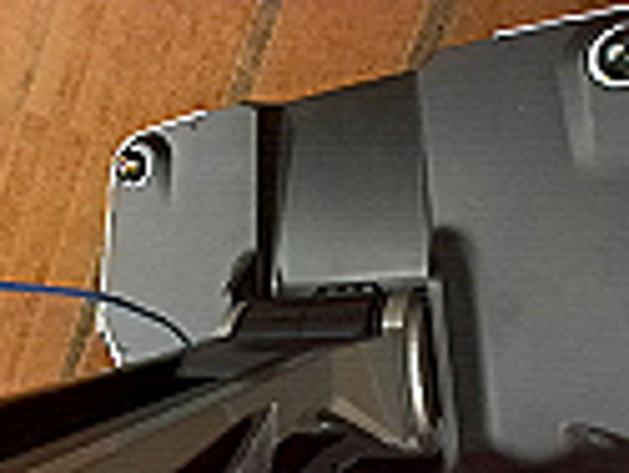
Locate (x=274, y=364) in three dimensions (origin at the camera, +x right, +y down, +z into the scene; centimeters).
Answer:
(-2.0, 6.5, 23.2)

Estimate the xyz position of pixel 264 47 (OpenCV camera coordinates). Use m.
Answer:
(-0.092, -0.353, 0.857)

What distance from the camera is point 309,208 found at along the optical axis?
50.9 centimetres

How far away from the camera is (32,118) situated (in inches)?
44.39

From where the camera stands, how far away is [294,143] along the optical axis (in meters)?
0.545

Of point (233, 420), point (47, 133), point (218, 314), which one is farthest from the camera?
point (47, 133)

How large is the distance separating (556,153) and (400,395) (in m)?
0.243

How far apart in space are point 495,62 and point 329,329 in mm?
288

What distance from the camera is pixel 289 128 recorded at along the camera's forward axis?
0.554 m

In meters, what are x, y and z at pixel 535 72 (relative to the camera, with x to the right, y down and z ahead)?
(0.198, -0.147, 0.392)

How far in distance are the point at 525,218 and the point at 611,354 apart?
0.409 feet

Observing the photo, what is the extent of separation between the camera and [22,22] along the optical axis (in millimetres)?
1146

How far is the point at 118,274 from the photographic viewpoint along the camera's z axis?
1.914ft

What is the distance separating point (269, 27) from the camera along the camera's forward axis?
2.800 feet

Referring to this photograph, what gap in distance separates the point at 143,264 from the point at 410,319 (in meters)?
0.366

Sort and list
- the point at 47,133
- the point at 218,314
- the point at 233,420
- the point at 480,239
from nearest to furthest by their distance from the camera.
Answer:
the point at 233,420
the point at 480,239
the point at 218,314
the point at 47,133

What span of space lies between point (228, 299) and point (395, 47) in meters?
0.503

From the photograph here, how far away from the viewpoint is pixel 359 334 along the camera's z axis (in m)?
0.319

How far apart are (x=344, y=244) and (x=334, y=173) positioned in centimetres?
8.4

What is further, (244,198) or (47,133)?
(47,133)

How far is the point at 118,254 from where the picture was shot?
1.930 ft

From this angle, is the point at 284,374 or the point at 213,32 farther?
the point at 213,32

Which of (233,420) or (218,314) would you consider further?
(218,314)
